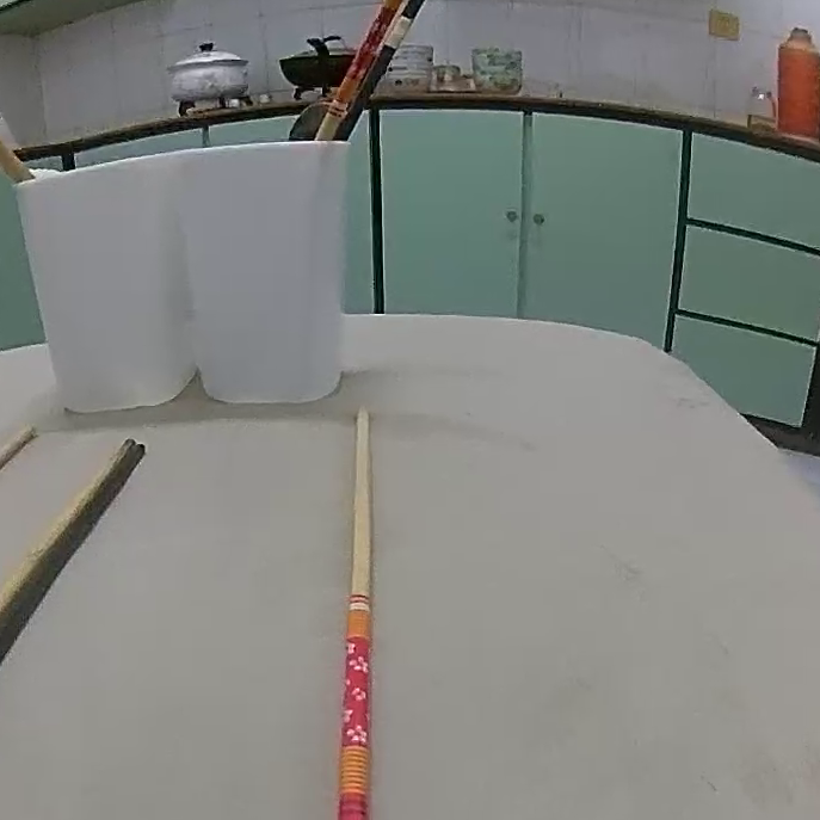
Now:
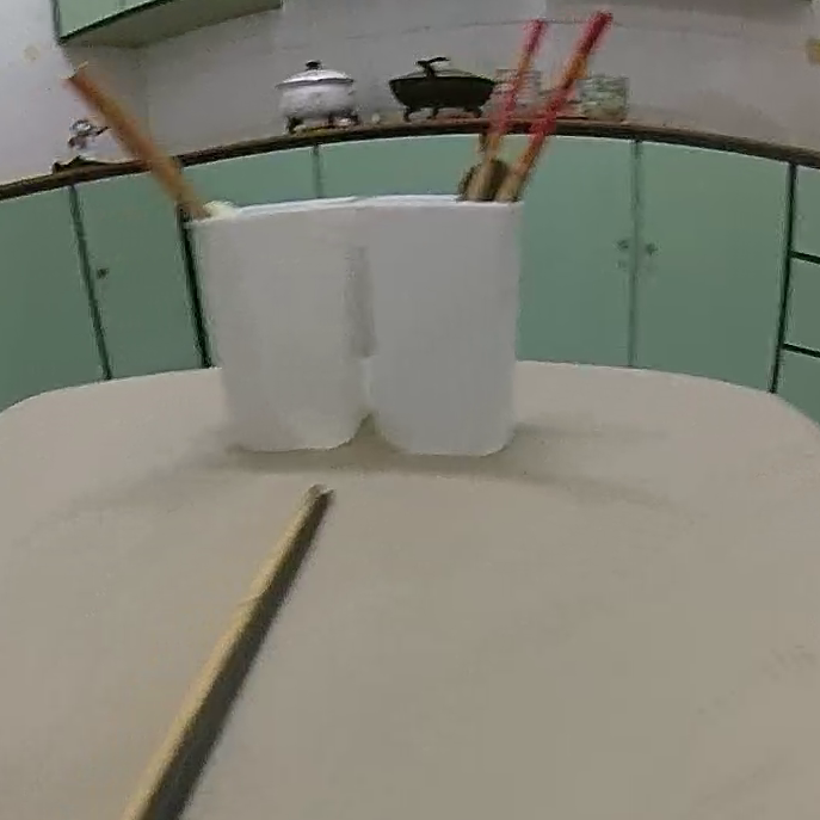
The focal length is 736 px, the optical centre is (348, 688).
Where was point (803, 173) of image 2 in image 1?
[698, 141]
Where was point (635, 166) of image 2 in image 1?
[525, 138]
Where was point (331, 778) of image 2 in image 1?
[84, 722]
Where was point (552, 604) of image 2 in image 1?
[348, 536]
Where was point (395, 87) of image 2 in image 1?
[285, 67]
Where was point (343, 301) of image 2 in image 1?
[160, 254]
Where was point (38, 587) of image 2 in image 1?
out of view
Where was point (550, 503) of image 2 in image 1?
[368, 441]
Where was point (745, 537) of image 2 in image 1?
[580, 465]
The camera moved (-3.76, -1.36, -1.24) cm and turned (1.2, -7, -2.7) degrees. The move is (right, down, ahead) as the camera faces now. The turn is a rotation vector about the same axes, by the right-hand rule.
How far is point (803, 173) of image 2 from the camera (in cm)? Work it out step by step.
Same point in image 1: (698, 141)
Lens distortion: too large to triangulate
Estimated depth ≈ 108.0 cm
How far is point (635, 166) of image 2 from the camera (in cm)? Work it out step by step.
Same point in image 1: (525, 138)
Lens distortion: too large to triangulate
Estimated depth ≈ 127.1 cm
